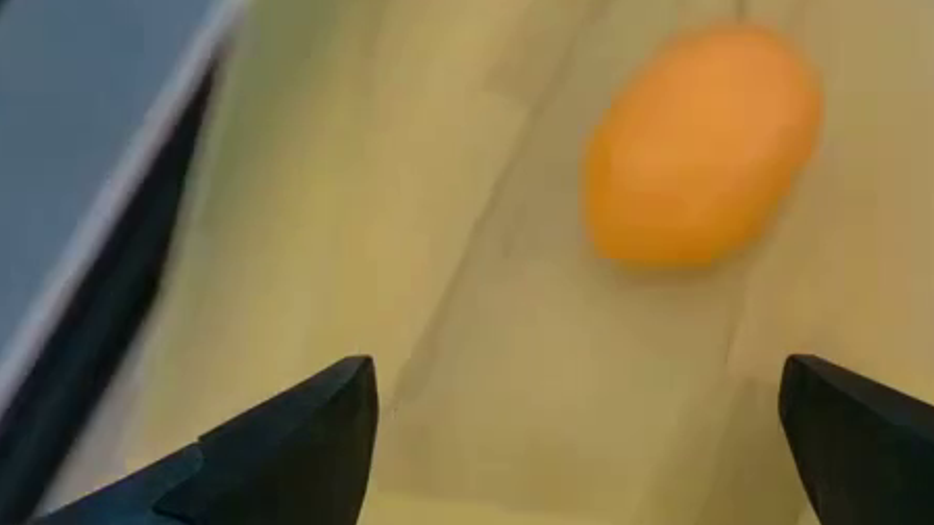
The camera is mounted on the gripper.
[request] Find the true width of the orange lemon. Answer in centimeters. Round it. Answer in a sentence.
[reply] The orange lemon has a width of 5 cm.
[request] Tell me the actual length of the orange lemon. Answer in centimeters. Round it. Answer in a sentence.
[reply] The span of the orange lemon along its longest direction is 8 cm.
